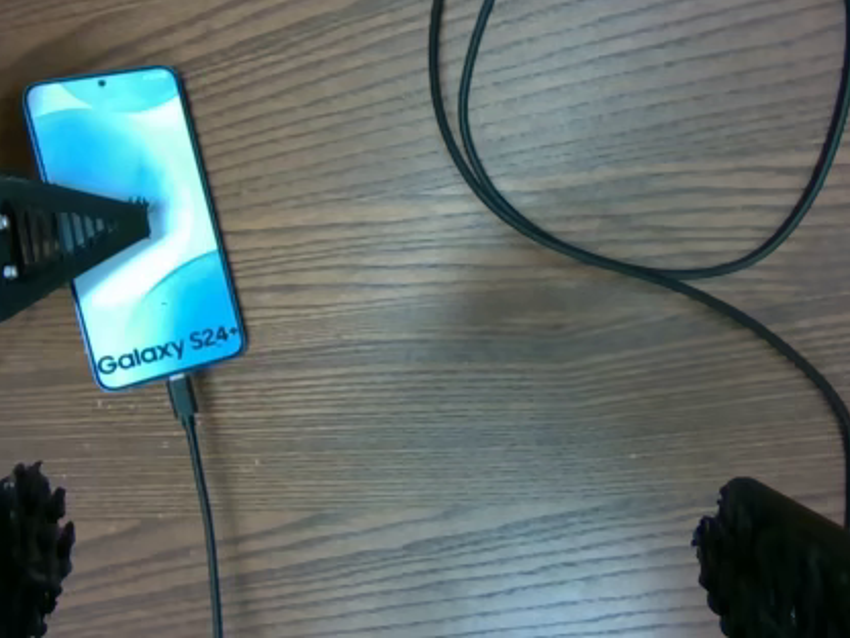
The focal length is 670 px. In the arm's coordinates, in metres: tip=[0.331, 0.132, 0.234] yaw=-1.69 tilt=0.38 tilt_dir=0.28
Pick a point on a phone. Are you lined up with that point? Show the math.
Phone: at (109, 123)
Going straight down, the gripper lands at: (474, 301)
Error right in the picture: about -0.192 m
Error up in the picture: about 0.090 m
Picture right, in the arm's axes = (cos(yaw), sin(yaw)) = (cos(-1.69), sin(-1.69)) = (-0.119, -0.993)
Picture up, in the arm's axes = (-sin(yaw), cos(yaw)) = (0.993, -0.119)
Move = error right * picture right + error up * picture up = -0.192 * (-0.119, -0.993) + 0.090 * (0.993, -0.119) = (0.112, 0.180) m
Goal = tip + move = (0.331, 0.132) + (0.112, 0.180) = (0.443, 0.312) m
Distance to move = sqrt(0.112^2 + 0.180^2) = 0.212 m
Lined up (within 0.02 m)? 0.212 >= 0.02, so no
